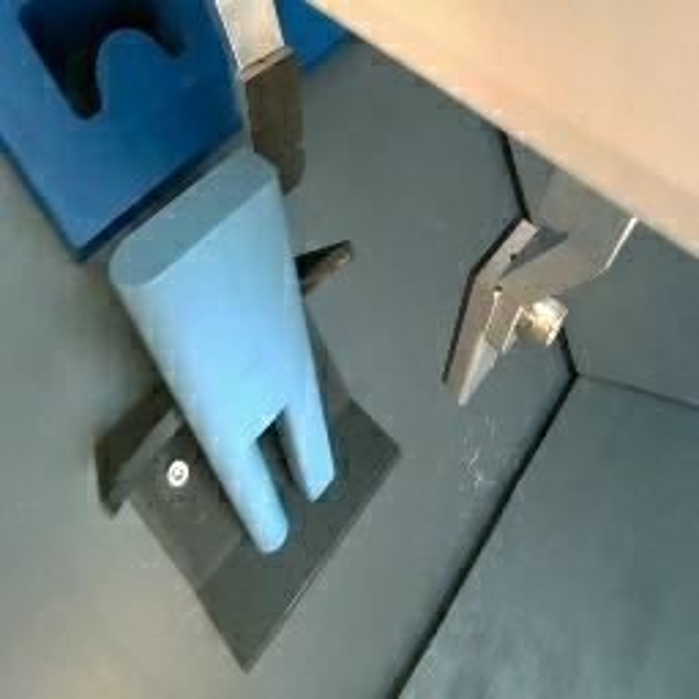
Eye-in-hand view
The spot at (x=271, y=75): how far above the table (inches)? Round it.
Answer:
4 in
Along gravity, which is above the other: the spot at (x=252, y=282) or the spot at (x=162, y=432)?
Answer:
the spot at (x=252, y=282)
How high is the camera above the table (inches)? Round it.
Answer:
9 in
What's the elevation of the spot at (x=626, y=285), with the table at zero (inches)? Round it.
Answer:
2 in
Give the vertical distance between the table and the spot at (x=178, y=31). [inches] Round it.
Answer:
2 in
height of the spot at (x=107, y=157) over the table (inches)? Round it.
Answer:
2 in
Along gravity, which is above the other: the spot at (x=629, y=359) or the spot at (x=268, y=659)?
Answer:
the spot at (x=629, y=359)
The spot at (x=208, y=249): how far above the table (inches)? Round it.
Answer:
4 in
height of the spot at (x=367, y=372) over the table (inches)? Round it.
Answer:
0 in
